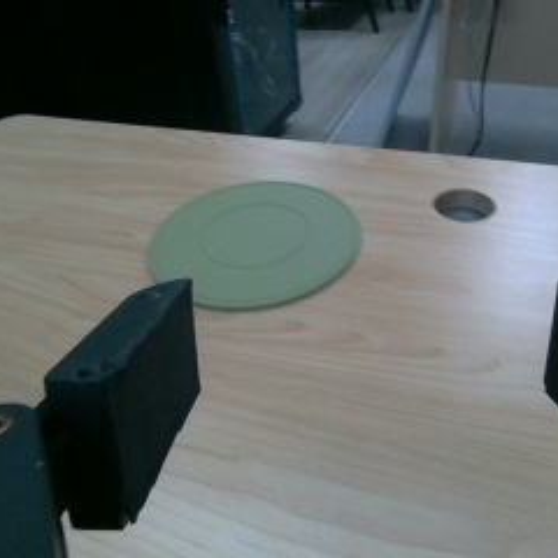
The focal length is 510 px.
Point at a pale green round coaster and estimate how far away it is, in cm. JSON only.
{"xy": [261, 238], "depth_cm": 38.2}
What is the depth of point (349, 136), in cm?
199.0
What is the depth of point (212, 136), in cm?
53.6
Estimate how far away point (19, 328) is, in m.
0.327
